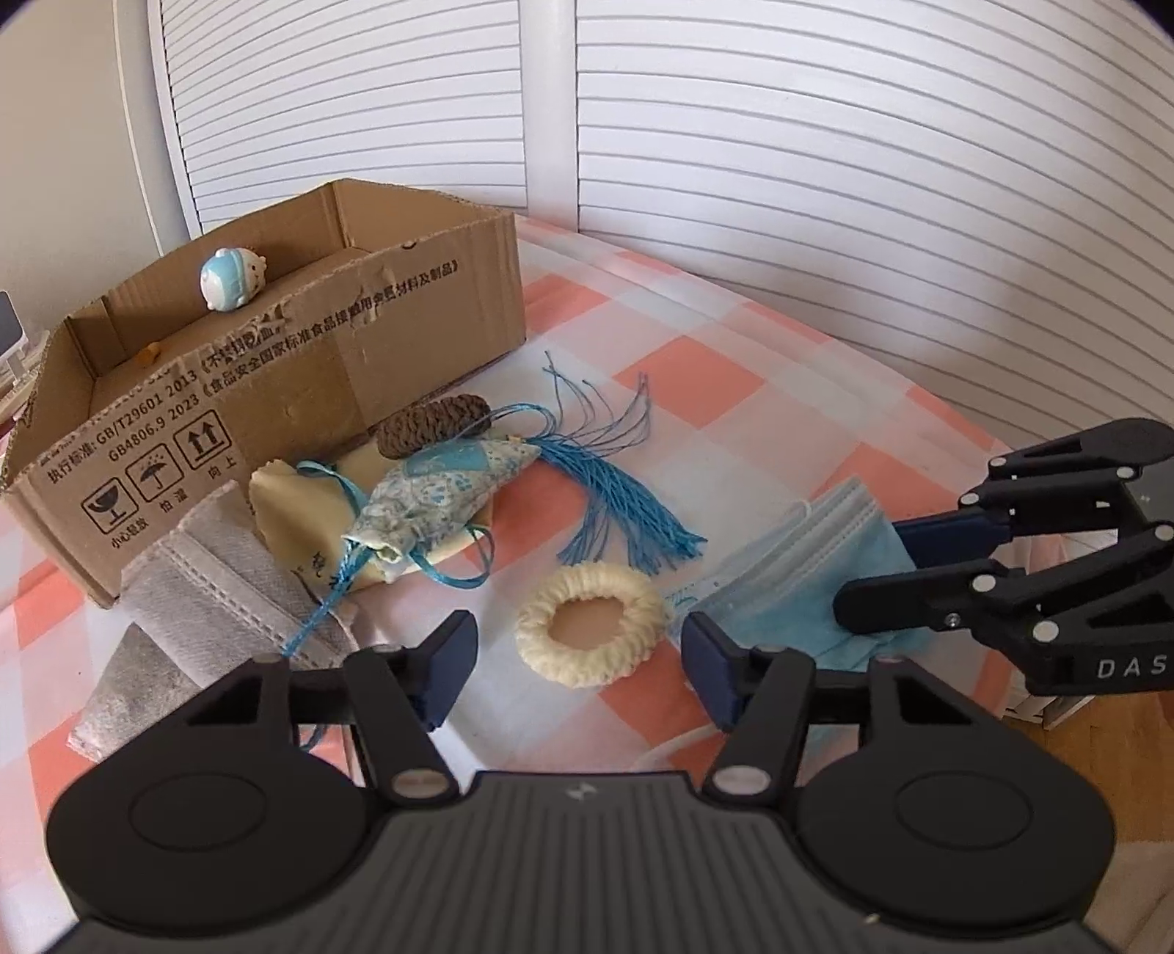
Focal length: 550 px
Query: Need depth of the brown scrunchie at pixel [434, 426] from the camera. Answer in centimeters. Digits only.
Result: 20.0
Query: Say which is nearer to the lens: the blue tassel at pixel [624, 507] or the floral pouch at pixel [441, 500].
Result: floral pouch
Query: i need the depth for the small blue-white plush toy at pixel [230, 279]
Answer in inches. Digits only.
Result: 11.9
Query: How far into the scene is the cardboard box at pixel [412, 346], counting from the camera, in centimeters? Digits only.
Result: 22.8
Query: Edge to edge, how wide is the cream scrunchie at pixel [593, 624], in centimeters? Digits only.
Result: 4.0
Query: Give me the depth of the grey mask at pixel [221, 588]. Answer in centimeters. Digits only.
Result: 14.3
